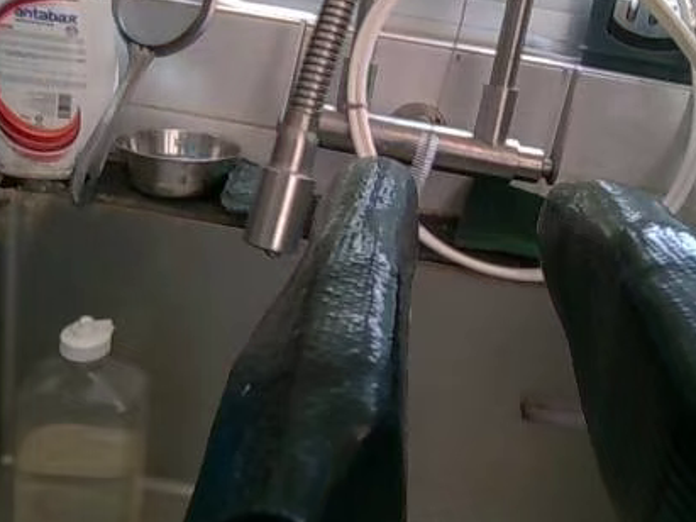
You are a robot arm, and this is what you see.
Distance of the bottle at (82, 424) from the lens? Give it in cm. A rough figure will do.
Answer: 42 cm.
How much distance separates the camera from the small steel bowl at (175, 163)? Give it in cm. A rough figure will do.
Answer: 45 cm.
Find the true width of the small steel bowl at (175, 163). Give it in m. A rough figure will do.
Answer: 0.07 m.
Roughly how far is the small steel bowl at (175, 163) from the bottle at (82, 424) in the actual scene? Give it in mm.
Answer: 171 mm.
